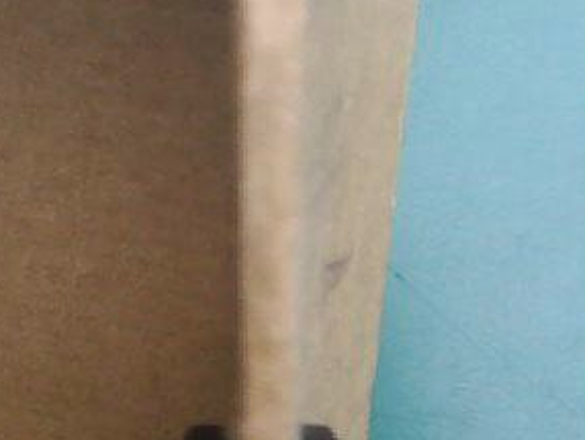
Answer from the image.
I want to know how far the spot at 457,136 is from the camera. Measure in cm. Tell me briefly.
Close to 36.8 cm.
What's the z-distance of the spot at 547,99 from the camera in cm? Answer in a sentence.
That's 36.8 cm.
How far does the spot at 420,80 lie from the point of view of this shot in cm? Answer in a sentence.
Its depth is about 37.5 cm.
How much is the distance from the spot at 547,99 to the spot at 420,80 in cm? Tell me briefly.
Looks like 4.5 cm.
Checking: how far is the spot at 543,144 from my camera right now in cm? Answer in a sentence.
It's about 36.4 cm away.
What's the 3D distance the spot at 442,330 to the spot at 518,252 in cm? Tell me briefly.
About 3.8 cm.
